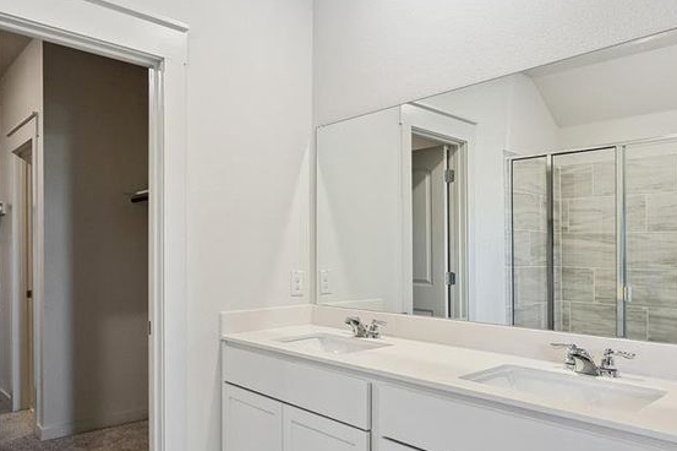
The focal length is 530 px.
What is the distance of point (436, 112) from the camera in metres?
2.29

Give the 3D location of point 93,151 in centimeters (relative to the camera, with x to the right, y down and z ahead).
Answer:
(-173, -52, 368)

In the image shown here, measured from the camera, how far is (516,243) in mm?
2012

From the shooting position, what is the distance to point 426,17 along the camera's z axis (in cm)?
233

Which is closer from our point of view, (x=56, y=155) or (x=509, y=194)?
(x=509, y=194)

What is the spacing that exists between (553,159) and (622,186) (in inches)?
9.8

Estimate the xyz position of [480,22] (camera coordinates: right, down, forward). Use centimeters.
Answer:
(54, -77, 215)

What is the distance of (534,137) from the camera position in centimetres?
198

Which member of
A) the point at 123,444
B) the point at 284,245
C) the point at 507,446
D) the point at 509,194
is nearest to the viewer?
the point at 507,446

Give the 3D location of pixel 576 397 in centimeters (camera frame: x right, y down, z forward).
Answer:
(72, 53, 165)

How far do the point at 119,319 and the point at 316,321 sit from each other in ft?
5.95

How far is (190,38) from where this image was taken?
231 centimetres

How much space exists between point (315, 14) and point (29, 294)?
9.72 feet

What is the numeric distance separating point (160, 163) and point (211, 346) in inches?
32.1

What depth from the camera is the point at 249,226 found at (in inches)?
97.3

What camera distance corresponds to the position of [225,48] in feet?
8.01

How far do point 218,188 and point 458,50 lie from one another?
45.3 inches

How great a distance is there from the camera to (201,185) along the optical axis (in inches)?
90.5

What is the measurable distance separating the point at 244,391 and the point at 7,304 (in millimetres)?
3021

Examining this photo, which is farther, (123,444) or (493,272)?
(123,444)

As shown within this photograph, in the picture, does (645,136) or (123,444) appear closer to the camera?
(645,136)

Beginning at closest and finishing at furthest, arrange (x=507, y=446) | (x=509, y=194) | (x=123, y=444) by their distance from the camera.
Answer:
(x=507, y=446)
(x=509, y=194)
(x=123, y=444)

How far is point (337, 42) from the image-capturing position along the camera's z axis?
2707mm
